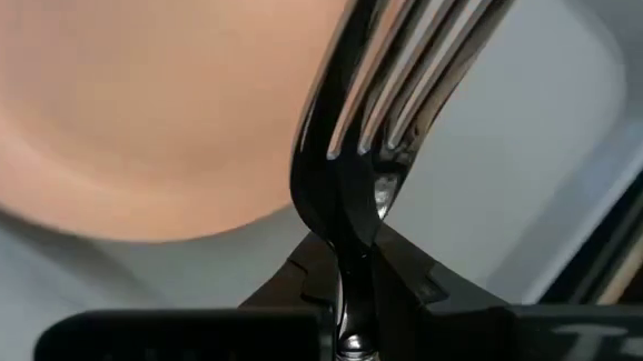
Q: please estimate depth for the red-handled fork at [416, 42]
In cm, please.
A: 7.7 cm
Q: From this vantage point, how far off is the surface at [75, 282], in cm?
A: 20.6 cm
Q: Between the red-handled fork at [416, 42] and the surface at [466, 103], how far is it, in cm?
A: 18.4 cm
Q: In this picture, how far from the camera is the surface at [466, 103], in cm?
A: 24.2 cm
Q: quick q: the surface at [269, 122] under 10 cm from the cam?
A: no
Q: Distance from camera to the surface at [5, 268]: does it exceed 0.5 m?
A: no
